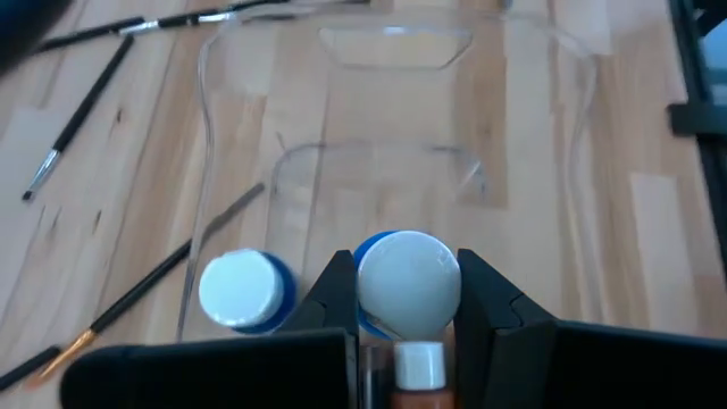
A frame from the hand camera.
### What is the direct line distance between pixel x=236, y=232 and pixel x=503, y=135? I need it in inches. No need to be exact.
Approximately 8 inches.

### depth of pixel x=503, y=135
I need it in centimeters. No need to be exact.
Approximately 27 centimeters.

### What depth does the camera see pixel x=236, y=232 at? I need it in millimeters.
Approximately 239 millimeters.

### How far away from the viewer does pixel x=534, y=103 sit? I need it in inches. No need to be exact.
Approximately 11 inches.

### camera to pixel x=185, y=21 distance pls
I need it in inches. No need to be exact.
Approximately 11 inches.

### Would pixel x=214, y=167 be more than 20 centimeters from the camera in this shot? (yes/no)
Yes.

